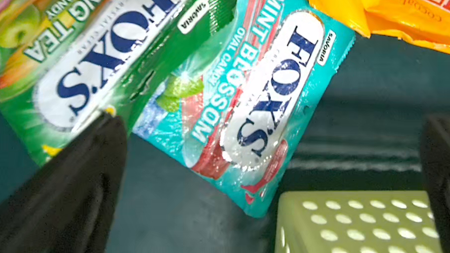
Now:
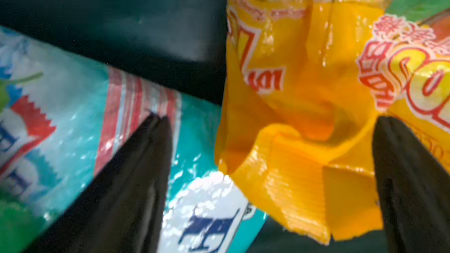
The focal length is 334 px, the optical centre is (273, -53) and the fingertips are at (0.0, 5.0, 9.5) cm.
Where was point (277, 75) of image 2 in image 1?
out of view
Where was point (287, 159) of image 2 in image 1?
out of view
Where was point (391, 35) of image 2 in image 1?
out of view
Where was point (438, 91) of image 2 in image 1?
out of view
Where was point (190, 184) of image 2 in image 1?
[294, 11]
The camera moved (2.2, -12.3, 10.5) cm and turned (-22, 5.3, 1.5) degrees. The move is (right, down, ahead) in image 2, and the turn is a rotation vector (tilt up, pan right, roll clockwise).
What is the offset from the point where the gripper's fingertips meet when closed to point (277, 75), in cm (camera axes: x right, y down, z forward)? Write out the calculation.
In image 1: out of view, so can't triangulate
Depth by eye ~ 9.9 cm
Right of the camera ~ 0.1 cm
Down from the camera ~ 3.6 cm
Offset = (right, down, depth) - fingertips = (0.1, 3.6, 9.9) - (0.0, 5.0, 9.5) = (0.1, -1.4, 0.4) cm
Between the fingers? maybe
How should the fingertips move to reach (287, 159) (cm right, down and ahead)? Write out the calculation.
In image 1: out of view, so can't triangulate
Depth by eye ~ 10.7 cm
Right of the camera ~ 0.5 cm
Down from the camera ~ 6.4 cm
Offset = (right, down, depth) - fingertips = (0.5, 6.4, 10.7) - (0.0, 5.0, 9.5) = (0.5, 1.4, 1.2) cm
Between the fingers? maybe
